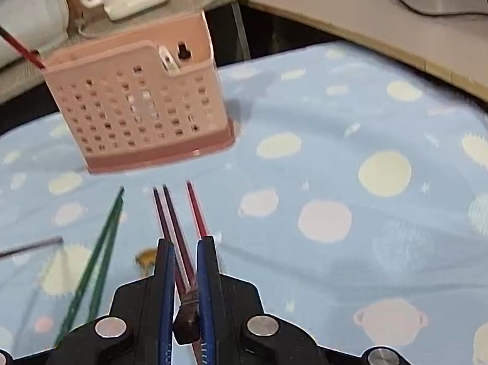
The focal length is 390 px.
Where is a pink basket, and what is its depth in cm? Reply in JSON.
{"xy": [130, 112], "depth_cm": 41.8}
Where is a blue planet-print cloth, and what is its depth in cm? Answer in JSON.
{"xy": [371, 200], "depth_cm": 31.7}
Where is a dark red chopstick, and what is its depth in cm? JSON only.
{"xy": [26, 52], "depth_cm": 38.2}
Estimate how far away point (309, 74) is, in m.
0.528
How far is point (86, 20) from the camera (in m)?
0.874
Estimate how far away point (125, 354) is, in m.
0.071
